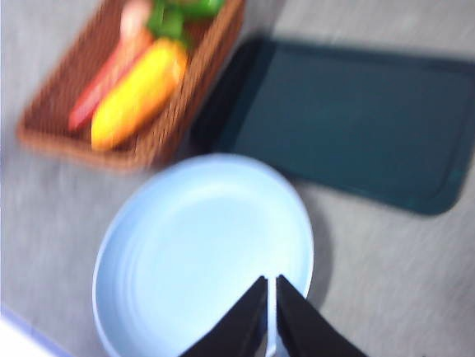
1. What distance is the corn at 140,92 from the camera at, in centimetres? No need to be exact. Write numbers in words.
Thirty-eight centimetres
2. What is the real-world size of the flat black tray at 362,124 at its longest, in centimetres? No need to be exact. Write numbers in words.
Twenty-six centimetres
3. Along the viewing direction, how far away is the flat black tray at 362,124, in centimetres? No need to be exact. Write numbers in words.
Thirty-four centimetres
